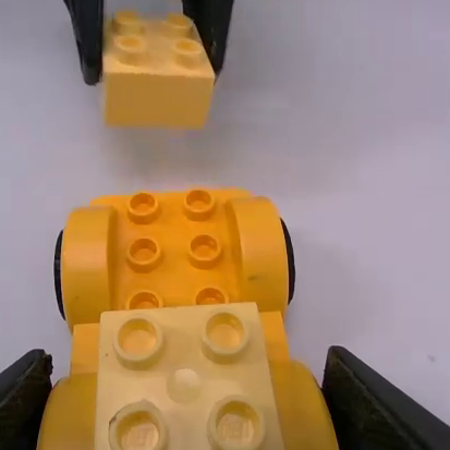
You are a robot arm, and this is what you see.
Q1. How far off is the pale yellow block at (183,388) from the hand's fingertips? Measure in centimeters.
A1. Around 1.9 cm to the pale yellow block at (183,388).

